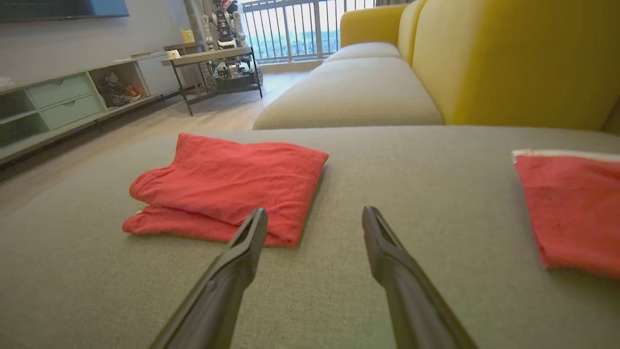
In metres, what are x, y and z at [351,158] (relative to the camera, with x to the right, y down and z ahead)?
(0.058, -0.050, 0.343)

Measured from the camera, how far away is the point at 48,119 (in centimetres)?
163.0

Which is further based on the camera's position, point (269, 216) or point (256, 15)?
point (256, 15)

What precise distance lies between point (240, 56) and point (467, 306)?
3318 mm

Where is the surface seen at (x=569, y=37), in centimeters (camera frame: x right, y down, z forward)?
(48.9, -29.7, 41.6)

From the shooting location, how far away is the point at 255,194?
24.6cm

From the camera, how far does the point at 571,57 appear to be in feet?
1.42

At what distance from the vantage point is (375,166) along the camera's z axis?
12.50 inches

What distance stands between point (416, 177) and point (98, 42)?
3057mm

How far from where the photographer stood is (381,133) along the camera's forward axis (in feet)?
1.37

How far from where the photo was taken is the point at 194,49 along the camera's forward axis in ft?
9.12

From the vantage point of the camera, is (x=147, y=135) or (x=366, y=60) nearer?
(x=366, y=60)

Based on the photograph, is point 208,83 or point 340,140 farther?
point 208,83

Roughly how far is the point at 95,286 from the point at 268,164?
0.21 m

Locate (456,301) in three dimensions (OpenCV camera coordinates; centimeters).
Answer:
(10.9, 8.0, 17.5)

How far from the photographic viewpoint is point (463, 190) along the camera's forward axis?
26.2 centimetres

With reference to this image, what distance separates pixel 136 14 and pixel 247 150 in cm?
331.0

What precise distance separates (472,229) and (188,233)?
281 millimetres

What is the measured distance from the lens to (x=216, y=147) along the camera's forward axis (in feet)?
1.04

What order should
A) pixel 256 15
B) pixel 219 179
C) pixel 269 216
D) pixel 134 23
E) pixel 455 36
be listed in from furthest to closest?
1. pixel 256 15
2. pixel 134 23
3. pixel 455 36
4. pixel 219 179
5. pixel 269 216

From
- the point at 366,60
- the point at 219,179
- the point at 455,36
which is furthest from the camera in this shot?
the point at 366,60

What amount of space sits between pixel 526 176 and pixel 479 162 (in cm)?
9.1

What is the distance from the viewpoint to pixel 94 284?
231 millimetres
